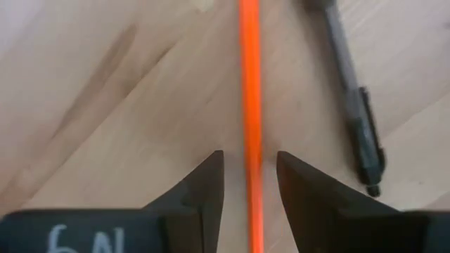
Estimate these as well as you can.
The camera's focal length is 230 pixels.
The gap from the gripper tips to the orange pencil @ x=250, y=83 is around 4 cm.
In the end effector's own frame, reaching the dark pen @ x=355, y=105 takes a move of 5 cm right, 3 cm up and 1 cm forward.
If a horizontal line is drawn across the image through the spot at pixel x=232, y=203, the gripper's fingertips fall above it.
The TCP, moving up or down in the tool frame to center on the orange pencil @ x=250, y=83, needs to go 4 cm up.
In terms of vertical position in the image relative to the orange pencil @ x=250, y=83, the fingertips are further down.
